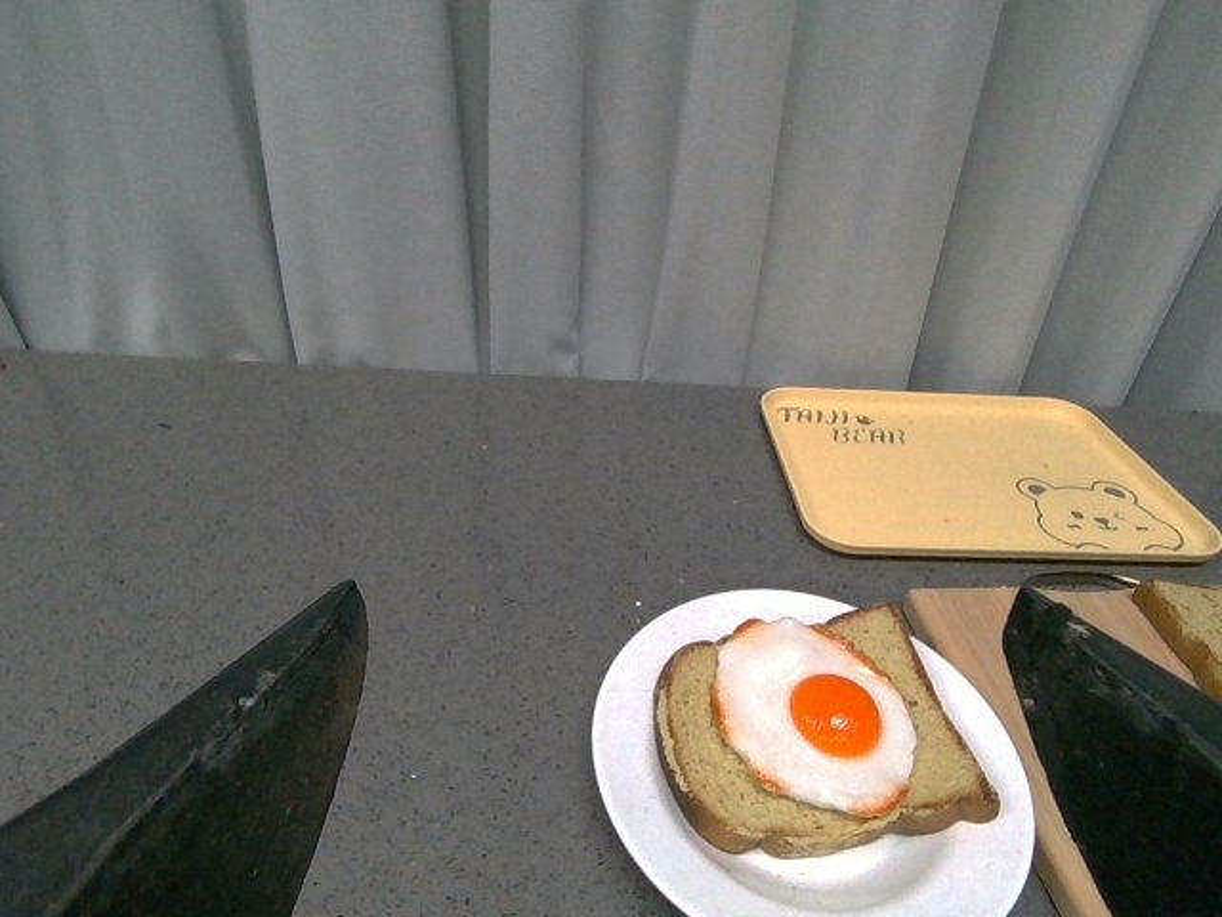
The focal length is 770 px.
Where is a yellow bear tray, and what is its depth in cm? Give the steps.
Pixel: (892, 472)
Endpoints: (783, 469), (1168, 484)
Size in pixels = √((1168 − 783)² + (484 − 469)²) = 385 px
Real size ≈ 32.2 cm
Depth = focal length × real size ÷ size in pixels = 770 × 32.2 ÷ 385 = 64.4 cm
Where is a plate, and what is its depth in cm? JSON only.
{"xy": [965, 868], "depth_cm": 32.1}
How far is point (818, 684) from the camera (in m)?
0.347
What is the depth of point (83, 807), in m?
0.061
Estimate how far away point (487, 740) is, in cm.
38.3
